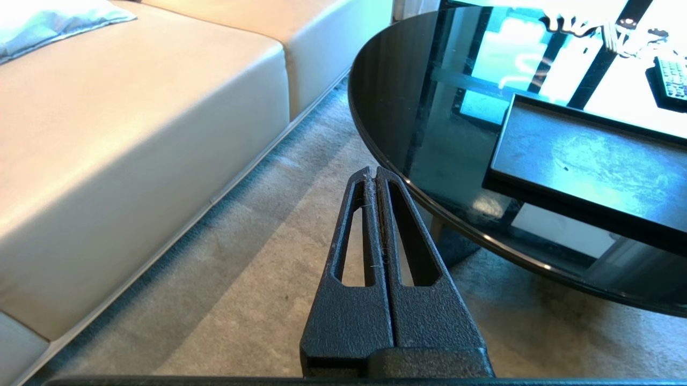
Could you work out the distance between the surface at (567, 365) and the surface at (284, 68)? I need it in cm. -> approximately 101.4 centimetres
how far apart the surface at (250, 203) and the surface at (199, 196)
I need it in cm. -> approximately 25.6 centimetres
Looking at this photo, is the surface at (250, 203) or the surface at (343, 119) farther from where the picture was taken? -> the surface at (343, 119)
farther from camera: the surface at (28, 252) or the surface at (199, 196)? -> the surface at (199, 196)
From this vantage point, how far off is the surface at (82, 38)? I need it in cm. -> approximately 84.3 centimetres
